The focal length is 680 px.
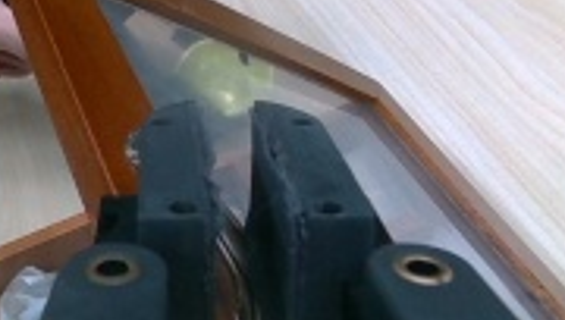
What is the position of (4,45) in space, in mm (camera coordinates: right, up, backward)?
(-128, 53, -297)

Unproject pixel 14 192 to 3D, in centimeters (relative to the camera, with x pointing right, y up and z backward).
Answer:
(-14.9, -1.9, -36.3)

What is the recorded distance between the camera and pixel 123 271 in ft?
0.238

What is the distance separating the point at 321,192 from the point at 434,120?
30.6 cm

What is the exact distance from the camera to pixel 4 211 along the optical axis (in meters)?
0.355

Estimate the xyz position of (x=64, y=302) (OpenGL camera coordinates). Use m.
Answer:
(-0.021, -0.014, -0.065)

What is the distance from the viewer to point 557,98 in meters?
0.388

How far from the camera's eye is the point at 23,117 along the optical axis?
398 mm

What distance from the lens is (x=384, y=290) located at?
2.82 inches

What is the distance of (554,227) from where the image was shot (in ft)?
1.109

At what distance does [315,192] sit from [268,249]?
1.2 centimetres

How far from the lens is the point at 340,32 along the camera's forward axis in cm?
42.8

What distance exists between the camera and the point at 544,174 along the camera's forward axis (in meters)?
0.357

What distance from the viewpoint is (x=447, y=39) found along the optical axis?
42.0 cm

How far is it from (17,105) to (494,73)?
0.280m
